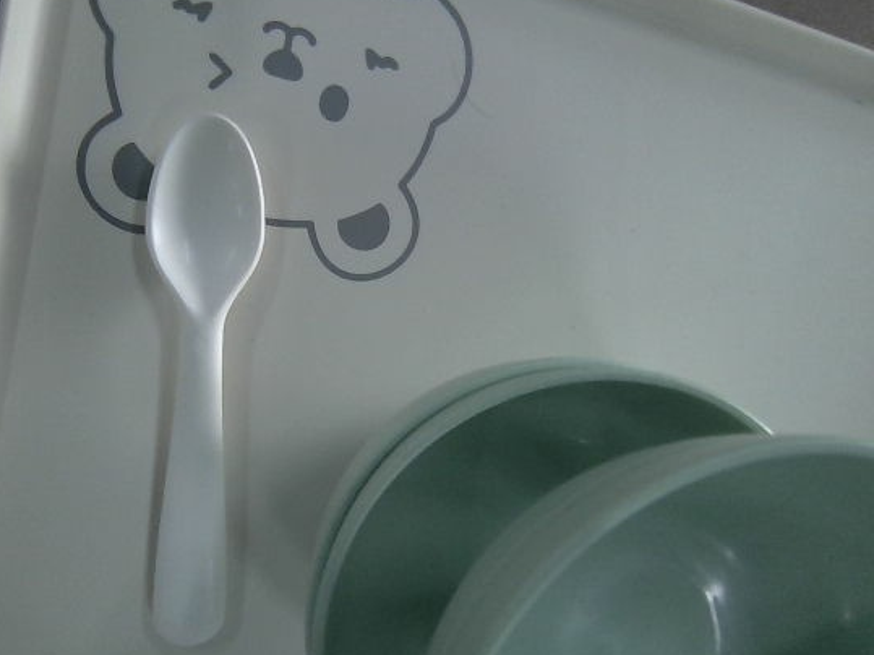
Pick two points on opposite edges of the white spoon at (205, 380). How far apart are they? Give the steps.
Physical size ≈ 16.0 cm
Opposite edges: (205, 115), (205, 641)
Apparent size = 641 - 115 = 526 px
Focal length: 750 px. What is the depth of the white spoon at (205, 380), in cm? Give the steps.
Depth = focal length * physical size / apparent size = 750 * 16.0 / 526 = 22.8 cm
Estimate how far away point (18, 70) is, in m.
0.204
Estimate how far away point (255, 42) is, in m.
0.219
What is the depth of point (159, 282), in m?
0.223
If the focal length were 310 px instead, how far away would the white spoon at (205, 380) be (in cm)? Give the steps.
Depth = focal length * physical size / apparent size = 310 * 16.0 / 526 = 9.4 cm
